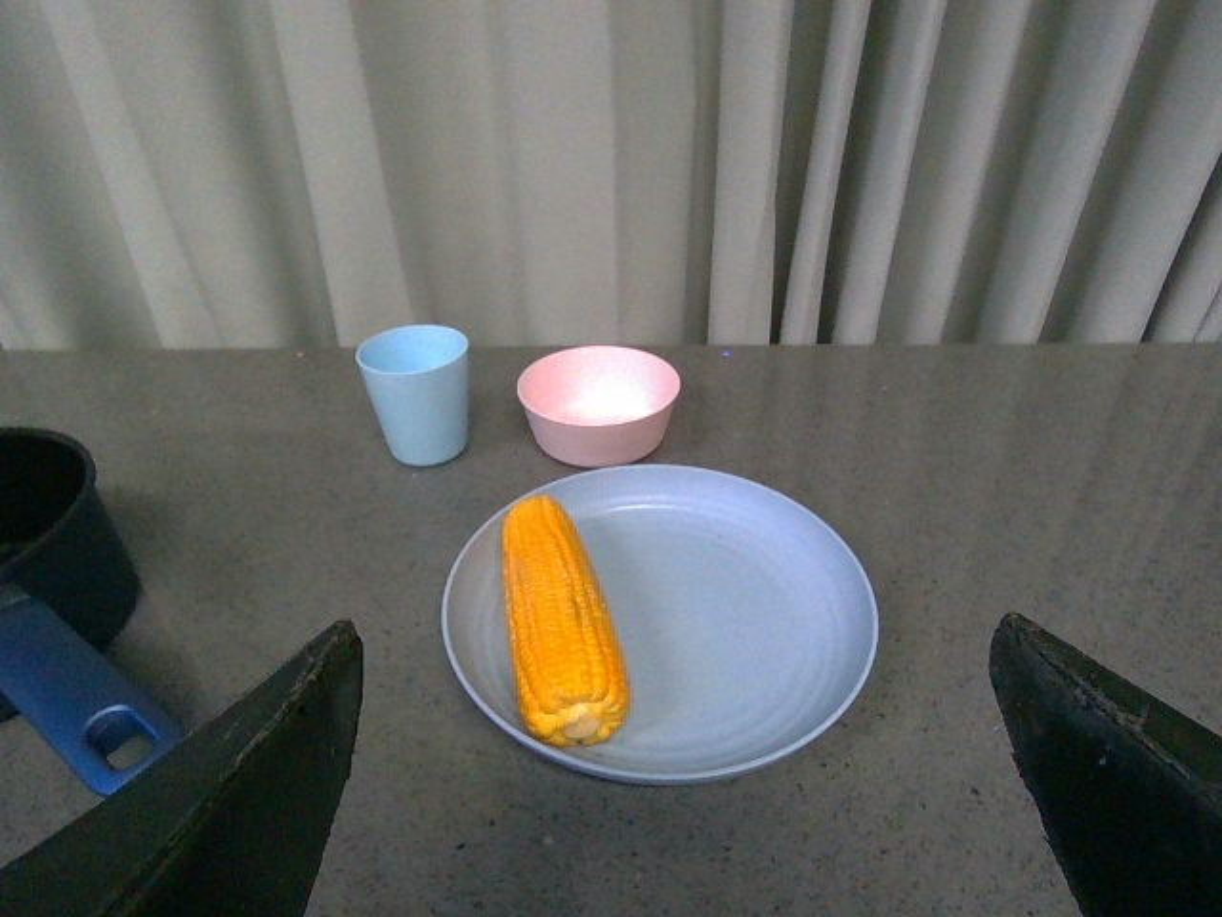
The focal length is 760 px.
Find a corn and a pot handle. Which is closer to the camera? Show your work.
Corn: at (569, 673), depth: about 33.4 cm
Pot handle: at (90, 715), depth: about 26.2 cm
Comparison: 26.2 < 33.4
Answer: pot handle
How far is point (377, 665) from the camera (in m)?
0.393
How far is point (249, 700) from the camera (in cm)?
8.1
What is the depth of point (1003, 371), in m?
0.672
